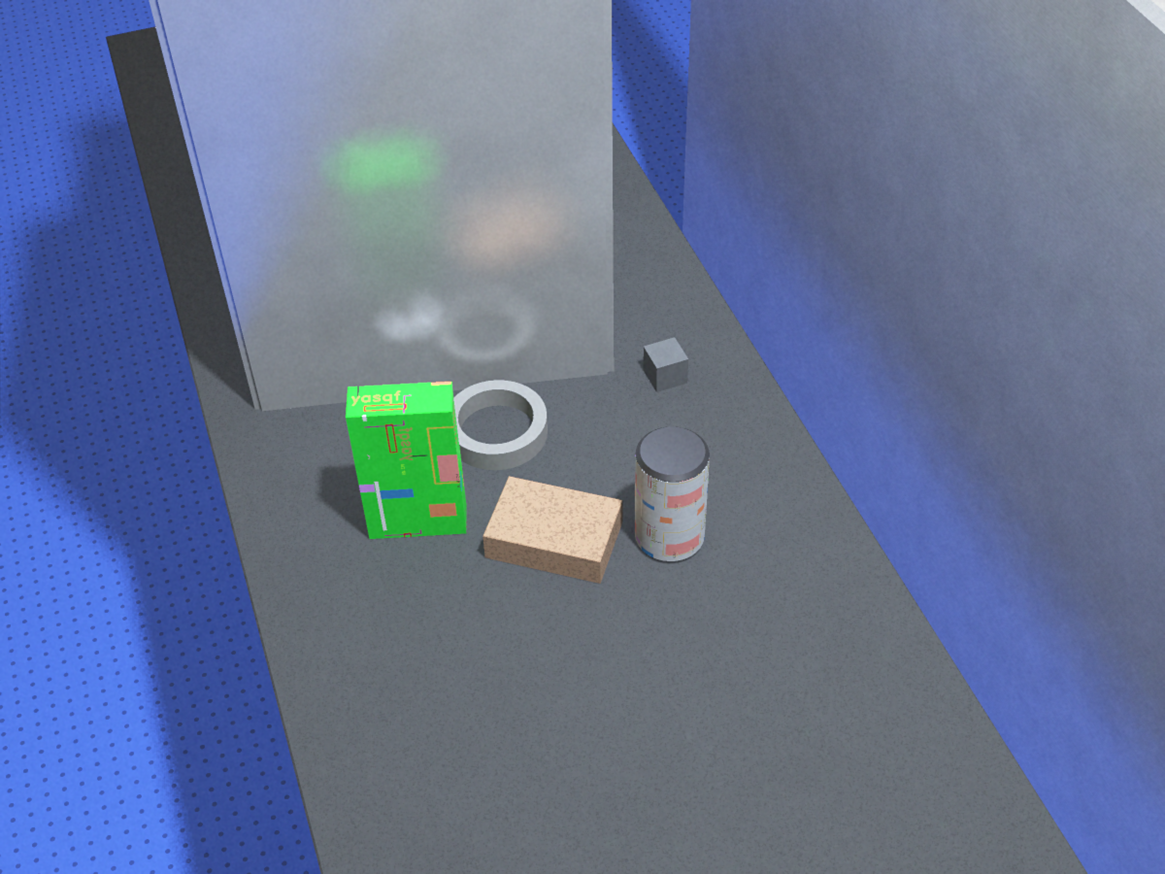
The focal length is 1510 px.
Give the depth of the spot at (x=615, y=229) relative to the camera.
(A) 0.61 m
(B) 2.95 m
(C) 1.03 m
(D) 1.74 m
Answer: (D) 1.74 m
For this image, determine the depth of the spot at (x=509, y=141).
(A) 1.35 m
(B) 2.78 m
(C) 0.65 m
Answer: (A) 1.35 m
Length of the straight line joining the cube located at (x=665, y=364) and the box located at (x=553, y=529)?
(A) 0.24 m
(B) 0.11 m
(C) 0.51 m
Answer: (A) 0.24 m
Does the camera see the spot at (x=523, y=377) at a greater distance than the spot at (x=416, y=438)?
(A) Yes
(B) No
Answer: (A) Yes
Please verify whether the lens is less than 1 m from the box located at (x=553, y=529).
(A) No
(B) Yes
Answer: (A) No
